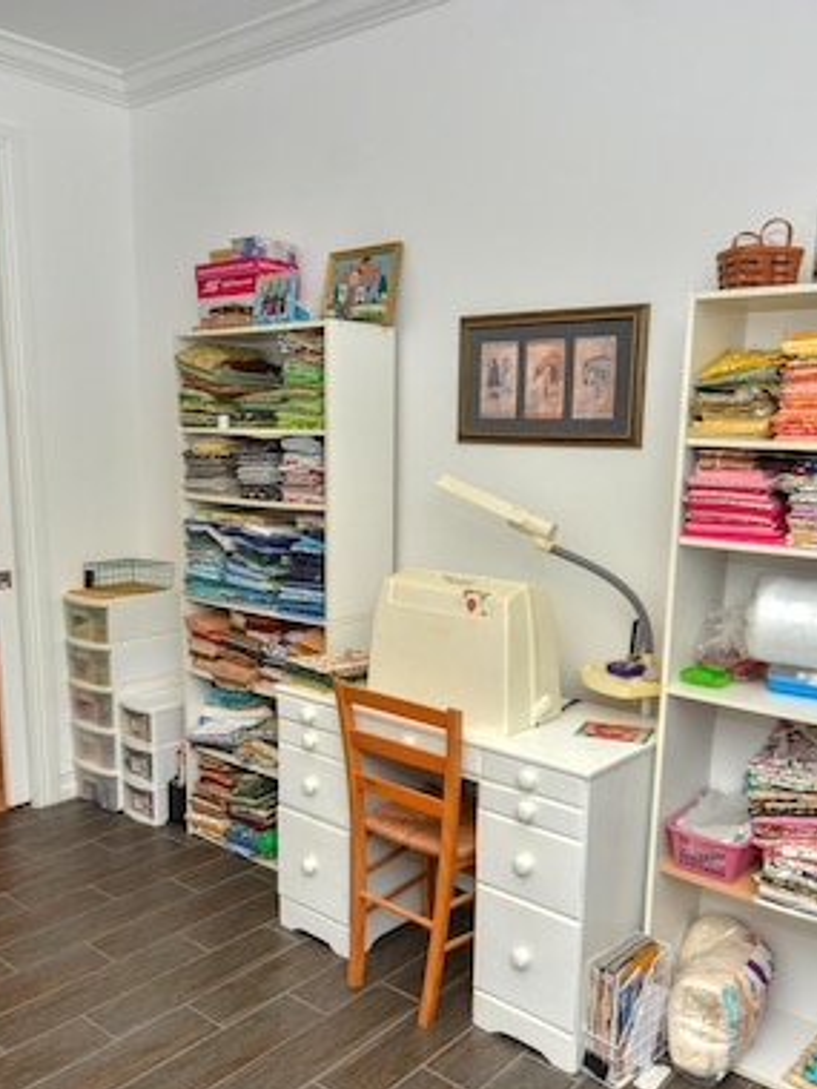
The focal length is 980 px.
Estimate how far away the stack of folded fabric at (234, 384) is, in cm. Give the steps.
Endpoints: (178, 384), (281, 384)
Real size ≈ 33.8 cm
Apparent size = 281 - 178 = 103 px
Depth = focal length × real size / apparent size = 980 × 33.8 / 103 = 321.6 cm
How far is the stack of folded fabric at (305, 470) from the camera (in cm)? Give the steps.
Endpoints: (302, 435), (302, 506)
Real size ≈ 21.6 cm
Apparent size = 506 - 435 = 71 px
Depth = focal length × real size / apparent size = 980 × 21.6 / 71 = 298.1 cm
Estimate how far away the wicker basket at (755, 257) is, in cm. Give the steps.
Endpoints: (716, 255), (805, 255)
Real size ≈ 18.3 cm
Apparent size = 805 - 716 = 89 px
Depth = focal length × real size / apparent size = 980 × 18.3 / 89 = 201.5 cm
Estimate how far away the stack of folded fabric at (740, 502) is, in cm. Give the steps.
Endpoints: (682, 497), (784, 497)
Real size ≈ 21.8 cm
Apparent size = 784 - 682 = 102 px
Depth = focal length × real size / apparent size = 980 × 21.8 / 102 = 209.5 cm
